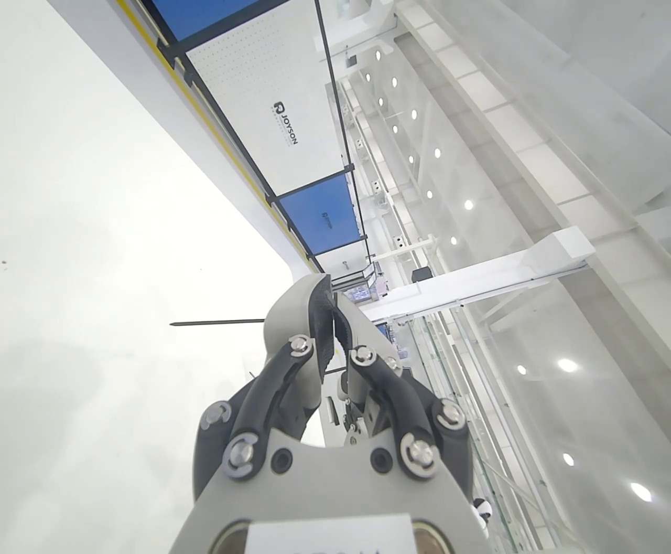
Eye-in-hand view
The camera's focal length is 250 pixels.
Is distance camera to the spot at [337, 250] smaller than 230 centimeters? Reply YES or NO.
NO
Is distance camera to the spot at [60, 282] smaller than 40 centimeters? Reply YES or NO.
YES
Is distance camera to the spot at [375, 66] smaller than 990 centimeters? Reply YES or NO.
YES
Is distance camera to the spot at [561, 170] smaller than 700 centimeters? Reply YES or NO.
YES
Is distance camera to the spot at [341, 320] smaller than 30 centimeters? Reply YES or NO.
YES
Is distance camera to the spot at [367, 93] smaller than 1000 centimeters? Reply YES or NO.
YES
